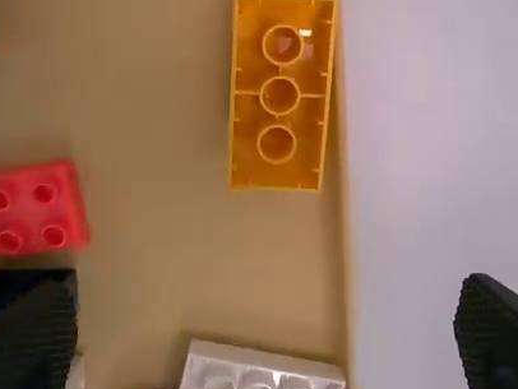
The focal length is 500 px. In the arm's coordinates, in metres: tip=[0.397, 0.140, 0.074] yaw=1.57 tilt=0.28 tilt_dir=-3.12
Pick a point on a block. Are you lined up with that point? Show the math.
Block: pixel (232, 387)
Spot straight below the gripper: (267, 187)
Offset right in the image ≈ -0.014 m
Offset up in the image ≈ -0.087 m
Image right, in the arm's axes = (cos(yaw), sin(yaw)) = (cos(1.57), sin(1.57)) = (0.001, 1.000)
Image up, in the arm's axes = (-sin(yaw), cos(yaw)) = (-1.000, 0.001)
Move = offset right * image right + offset up * image up = -0.014 * (0.001, 1.000) + (-0.087) * (-1.000, 0.001) = (0.087, -0.014) m
New position = tip + move = (0.397, 0.140) + (0.087, -0.014) = (0.484, 0.126) m
Length of the move = sqrt(0.087^2 + (-0.014)^2) = 0.088 m
Lined up (within 0.02 m)? 0.088 >= 0.02, so no
